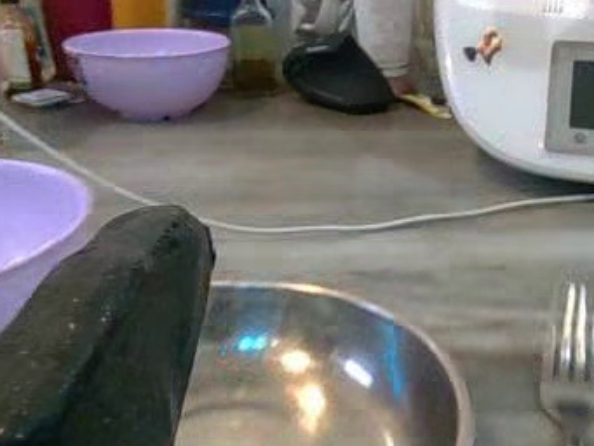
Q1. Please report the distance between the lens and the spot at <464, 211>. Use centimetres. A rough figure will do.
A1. Approx. 43 cm

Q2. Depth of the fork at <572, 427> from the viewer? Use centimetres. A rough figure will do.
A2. Approx. 24 cm

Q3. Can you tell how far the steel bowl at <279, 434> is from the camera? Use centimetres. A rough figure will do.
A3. Approx. 24 cm

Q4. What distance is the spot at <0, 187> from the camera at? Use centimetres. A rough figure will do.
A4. Approx. 32 cm

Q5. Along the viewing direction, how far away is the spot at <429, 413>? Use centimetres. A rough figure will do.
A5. Approx. 22 cm

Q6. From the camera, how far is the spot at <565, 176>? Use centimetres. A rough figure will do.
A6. Approx. 44 cm

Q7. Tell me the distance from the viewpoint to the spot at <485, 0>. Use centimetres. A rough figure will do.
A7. Approx. 49 cm

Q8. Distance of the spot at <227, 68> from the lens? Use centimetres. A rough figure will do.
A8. Approx. 69 cm

